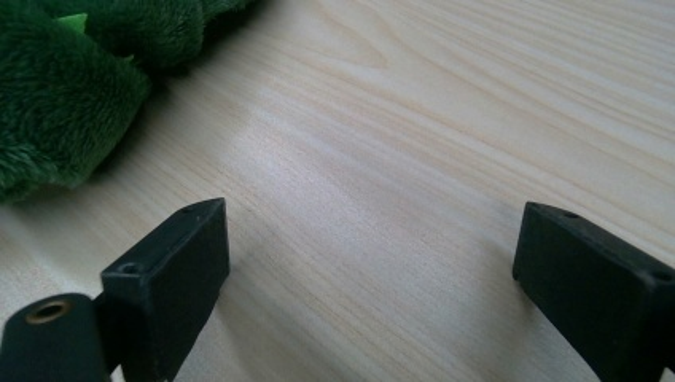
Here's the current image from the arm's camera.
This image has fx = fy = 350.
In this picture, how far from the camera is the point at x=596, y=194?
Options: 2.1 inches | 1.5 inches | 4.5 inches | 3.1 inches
4.5 inches
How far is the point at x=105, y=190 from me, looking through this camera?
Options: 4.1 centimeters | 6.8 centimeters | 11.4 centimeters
11.4 centimeters
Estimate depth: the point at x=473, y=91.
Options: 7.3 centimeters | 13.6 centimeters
13.6 centimeters
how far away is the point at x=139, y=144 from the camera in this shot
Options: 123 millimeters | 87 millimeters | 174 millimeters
123 millimeters
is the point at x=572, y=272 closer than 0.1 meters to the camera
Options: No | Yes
Yes
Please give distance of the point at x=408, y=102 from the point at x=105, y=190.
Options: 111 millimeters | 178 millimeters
111 millimeters
